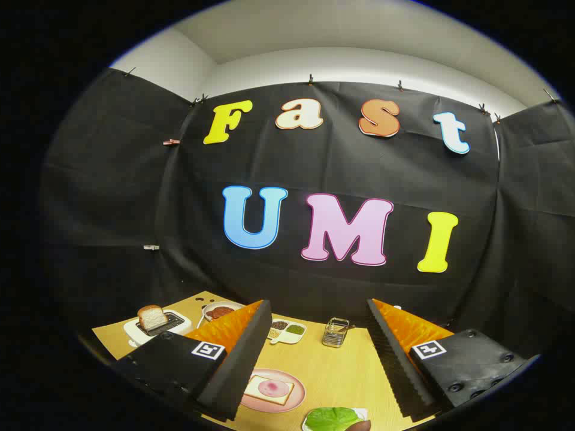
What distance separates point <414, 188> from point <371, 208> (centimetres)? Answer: 21.6 cm
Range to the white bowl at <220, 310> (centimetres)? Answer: 71.0 cm
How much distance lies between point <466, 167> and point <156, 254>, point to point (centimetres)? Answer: 173.9 cm
